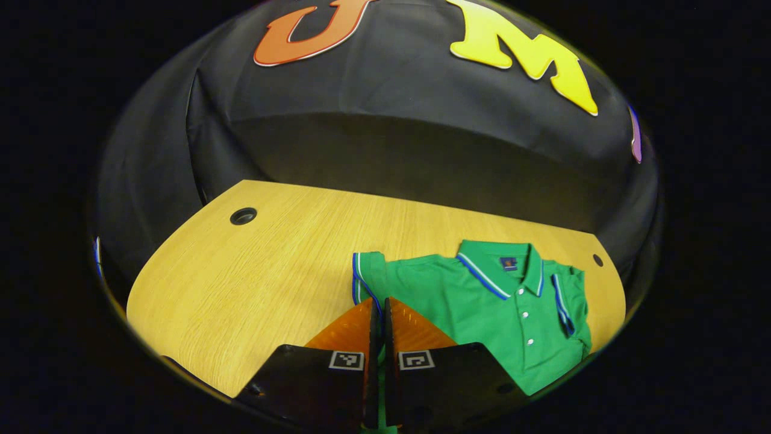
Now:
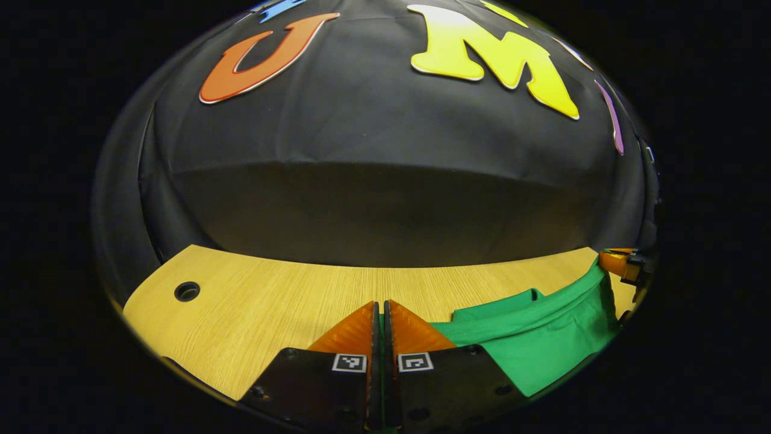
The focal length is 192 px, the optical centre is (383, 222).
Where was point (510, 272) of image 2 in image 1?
[514, 227]
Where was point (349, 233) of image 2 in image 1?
[390, 171]
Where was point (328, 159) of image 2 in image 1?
[381, 114]
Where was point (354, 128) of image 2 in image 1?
[403, 93]
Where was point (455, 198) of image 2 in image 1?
[475, 154]
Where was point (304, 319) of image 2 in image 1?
[349, 230]
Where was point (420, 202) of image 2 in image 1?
[448, 153]
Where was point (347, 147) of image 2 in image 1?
[397, 107]
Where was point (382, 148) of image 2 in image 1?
[424, 110]
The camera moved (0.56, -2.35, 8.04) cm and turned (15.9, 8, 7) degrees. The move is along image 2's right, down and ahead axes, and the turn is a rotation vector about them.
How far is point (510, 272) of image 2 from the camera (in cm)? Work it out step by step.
Match in image 1: (514, 227)
Lens distortion: too large to triangulate
Depth ≈ 27.4 cm
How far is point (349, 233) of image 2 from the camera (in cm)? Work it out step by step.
Match in image 1: (390, 171)
Lens distortion: too large to triangulate
Depth ≈ 25.9 cm
